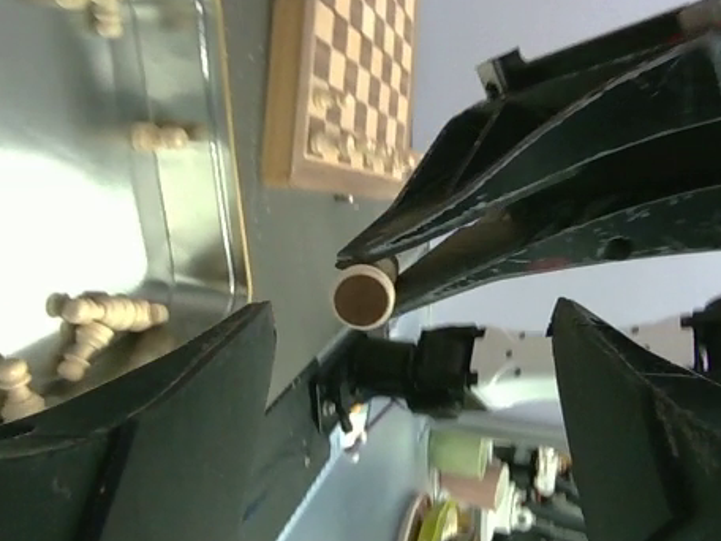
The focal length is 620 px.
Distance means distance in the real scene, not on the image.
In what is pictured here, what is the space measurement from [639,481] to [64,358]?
0.276 meters

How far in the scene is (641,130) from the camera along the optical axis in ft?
0.538

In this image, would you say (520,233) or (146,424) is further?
(520,233)

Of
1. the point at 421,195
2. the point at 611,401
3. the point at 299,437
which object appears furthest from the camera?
the point at 299,437

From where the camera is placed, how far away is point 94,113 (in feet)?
0.993

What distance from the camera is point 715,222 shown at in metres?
0.165

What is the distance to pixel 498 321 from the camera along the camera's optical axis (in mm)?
907

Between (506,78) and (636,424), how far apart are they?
0.529ft

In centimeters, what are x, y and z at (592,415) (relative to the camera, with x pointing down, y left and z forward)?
(2.6, -4.1, 10.9)

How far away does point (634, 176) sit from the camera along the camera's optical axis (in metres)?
0.175

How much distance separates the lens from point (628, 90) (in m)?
0.160

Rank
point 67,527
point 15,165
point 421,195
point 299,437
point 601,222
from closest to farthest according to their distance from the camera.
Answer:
point 67,527 → point 601,222 → point 421,195 → point 15,165 → point 299,437

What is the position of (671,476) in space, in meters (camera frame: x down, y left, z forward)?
(0.026, -0.039, 0.076)

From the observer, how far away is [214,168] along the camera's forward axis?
1.081 feet

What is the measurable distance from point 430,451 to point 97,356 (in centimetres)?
84.1

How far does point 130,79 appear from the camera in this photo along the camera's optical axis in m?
0.322

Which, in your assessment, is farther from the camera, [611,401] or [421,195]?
[421,195]

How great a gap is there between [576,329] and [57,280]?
0.252m

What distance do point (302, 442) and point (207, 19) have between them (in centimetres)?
38.4

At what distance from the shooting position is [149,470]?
0.269 ft

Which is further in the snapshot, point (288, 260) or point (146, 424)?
point (288, 260)

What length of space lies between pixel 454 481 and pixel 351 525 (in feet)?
1.527

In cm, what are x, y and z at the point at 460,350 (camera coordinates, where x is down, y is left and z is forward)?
(7.6, -9.6, 58.9)
